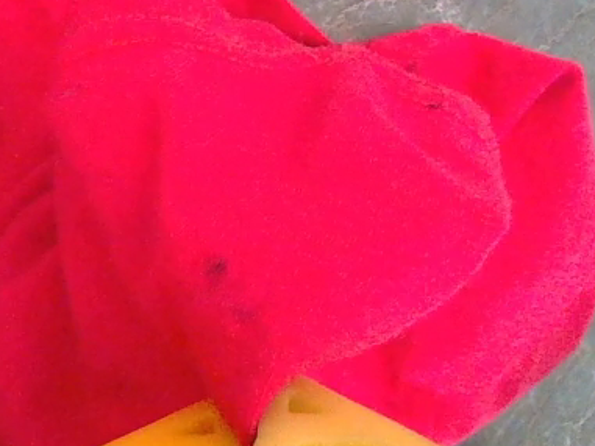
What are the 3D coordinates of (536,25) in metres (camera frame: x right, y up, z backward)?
(0.116, 0.096, -0.303)

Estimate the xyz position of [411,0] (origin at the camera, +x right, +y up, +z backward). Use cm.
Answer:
(4.7, 9.3, -25.5)

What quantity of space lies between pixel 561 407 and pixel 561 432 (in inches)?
0.57

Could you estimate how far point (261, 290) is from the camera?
0.085 m

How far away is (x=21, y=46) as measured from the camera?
0.164m

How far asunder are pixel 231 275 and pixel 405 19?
198 mm

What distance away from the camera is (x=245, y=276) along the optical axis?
86 millimetres

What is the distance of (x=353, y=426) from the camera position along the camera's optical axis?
0.078 m

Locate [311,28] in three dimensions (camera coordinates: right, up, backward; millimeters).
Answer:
(5, 68, -212)

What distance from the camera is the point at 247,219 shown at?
9.2 cm

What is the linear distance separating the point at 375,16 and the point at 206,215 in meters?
0.180

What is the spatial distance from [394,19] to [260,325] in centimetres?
19.9

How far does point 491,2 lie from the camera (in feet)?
0.927

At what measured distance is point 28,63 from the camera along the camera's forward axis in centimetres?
16.5

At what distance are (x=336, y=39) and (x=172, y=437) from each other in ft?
0.622

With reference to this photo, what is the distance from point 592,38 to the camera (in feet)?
1.086

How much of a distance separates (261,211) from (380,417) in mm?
33

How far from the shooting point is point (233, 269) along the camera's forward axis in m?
0.087
